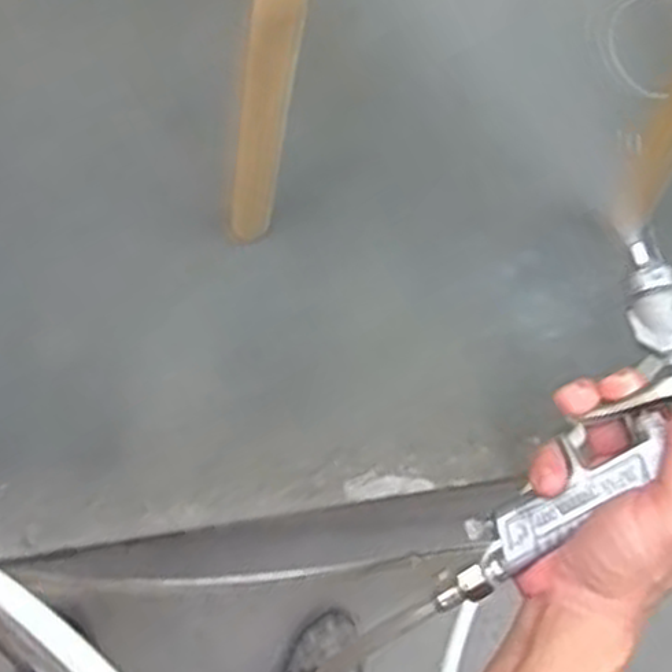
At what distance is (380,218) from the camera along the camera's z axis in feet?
3.360

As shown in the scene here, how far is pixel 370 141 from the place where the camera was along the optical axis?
101.4 cm

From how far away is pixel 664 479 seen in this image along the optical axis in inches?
17.54

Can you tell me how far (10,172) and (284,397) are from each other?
0.369 meters

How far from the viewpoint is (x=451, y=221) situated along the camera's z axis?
1.019 m

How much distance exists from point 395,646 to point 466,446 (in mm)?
410

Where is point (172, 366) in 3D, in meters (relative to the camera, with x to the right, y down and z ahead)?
(-0.163, 0.029, 1.003)

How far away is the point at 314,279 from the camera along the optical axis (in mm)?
1021

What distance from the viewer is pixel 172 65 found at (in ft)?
3.412

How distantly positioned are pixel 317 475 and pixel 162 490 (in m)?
0.150

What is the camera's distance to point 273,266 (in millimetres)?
1018

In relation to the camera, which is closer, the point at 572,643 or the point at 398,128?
the point at 572,643

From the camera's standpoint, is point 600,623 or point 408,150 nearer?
point 600,623

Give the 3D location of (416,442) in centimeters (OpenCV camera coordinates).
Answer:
(8.2, 10.6, 100.8)

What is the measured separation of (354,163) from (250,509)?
36.4 centimetres

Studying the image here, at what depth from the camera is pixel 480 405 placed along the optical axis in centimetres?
100.9

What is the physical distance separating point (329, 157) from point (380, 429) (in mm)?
287

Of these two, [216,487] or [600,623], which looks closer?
[600,623]

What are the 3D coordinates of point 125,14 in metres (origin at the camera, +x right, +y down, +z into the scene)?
(-0.236, -0.361, 1.078)

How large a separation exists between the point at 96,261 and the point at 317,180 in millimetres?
242

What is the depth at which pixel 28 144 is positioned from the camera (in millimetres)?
1031
